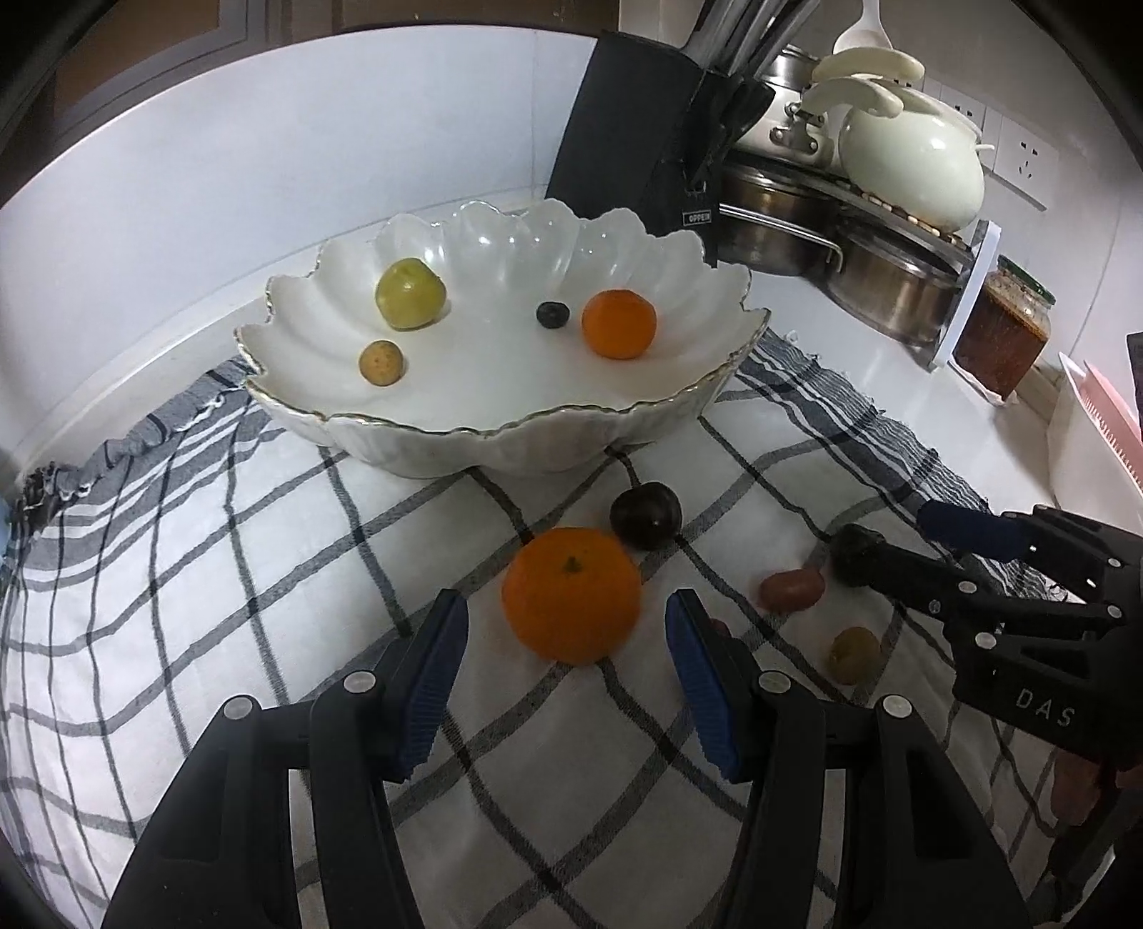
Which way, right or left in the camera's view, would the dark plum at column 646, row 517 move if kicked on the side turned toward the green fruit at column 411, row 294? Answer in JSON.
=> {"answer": "right"}
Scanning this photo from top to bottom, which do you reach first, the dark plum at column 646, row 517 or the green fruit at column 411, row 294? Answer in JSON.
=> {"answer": "the green fruit"}
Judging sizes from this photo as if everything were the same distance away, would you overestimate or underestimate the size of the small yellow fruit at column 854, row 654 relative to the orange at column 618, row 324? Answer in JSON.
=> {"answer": "overestimate"}
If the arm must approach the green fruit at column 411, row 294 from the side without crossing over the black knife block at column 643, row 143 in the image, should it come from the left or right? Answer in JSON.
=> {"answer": "left"}
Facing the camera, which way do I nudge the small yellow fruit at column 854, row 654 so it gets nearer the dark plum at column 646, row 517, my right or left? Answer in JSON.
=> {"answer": "right"}
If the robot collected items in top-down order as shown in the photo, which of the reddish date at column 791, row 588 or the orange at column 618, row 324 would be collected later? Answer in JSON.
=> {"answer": "the reddish date"}
